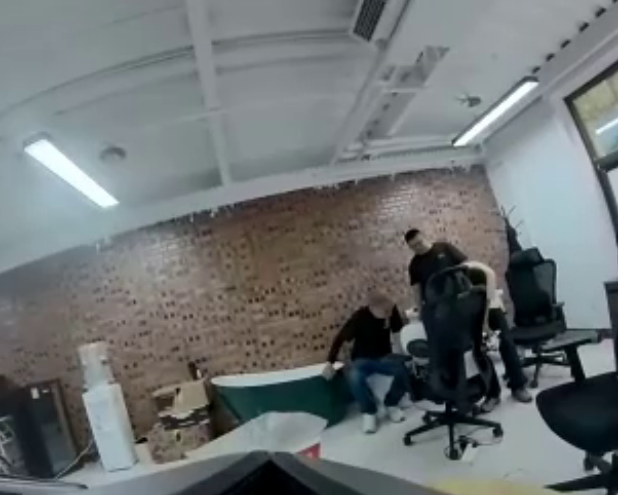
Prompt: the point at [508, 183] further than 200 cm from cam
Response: yes

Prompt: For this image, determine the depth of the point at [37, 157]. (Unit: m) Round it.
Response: 1.71

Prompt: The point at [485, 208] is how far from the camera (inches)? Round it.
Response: 168

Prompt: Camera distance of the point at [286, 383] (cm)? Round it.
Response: 262

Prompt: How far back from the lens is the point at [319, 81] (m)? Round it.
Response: 2.70

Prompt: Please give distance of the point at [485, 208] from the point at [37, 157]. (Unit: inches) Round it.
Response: 198

